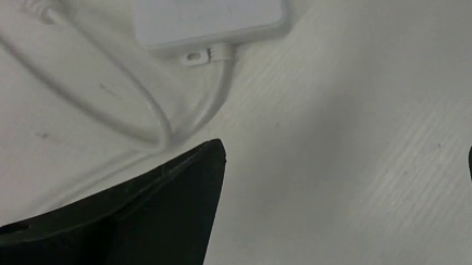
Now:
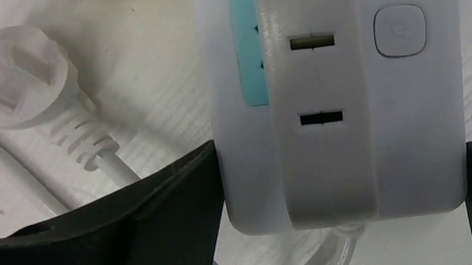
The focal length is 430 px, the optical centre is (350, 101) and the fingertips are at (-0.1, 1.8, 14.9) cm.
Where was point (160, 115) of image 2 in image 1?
out of view
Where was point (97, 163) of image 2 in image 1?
[50, 16]
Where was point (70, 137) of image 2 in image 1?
out of view
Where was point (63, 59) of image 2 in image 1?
out of view
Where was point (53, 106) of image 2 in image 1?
out of view
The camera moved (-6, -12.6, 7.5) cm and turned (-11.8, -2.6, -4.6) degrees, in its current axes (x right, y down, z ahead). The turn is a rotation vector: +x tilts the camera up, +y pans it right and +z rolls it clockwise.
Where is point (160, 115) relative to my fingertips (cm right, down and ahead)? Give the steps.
In image 1: out of view, so can't triangulate
Depth ≈ 16.1 cm
Right of the camera = (x - centre x) * depth / focal length = (160 - 350) * 16.1 / 430 = -7.1 cm
Down from the camera = (y - centre y) * depth / focal length = (115 - 101) * 16.1 / 430 = 0.5 cm
Offset = (right, down, depth) - fingertips = (-7.1, 0.5, 16.1) - (-0.1, 1.8, 14.9) = (-7.0, -1.3, 1.2) cm
Is that point where the fingertips would close? no
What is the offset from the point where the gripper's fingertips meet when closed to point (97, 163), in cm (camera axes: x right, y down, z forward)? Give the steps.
In image 1: (50, 16)
Lens distortion: small
Corrected for the turn = (50, 16) rotated by (11.8, 2.6, 4.6) degrees = (70, -102)
Shift in y = -102 - 163 = -265 px
Pixels from centre = -102 - 101 = -203 px
Depth = (focal length * move down - pixels from centre * move ahead) / shift = (430 * (-12.6) - (-203) * 7.5) / (-265) = (-5418 - (-1522.5)) / (-265) = -3895.5 / (-265) = 14.7 cm
Right of the camera ≈ -8.8 cm
Down from the camera ≈ 2.2 cm
Offset = (right, down, depth) - fingertips = (-8.8, 2.2, 14.7) - (-0.1, 1.8, 14.9) = (-8.7, 0.4, -0.2) cm
Is that point where the fingertips would close? no
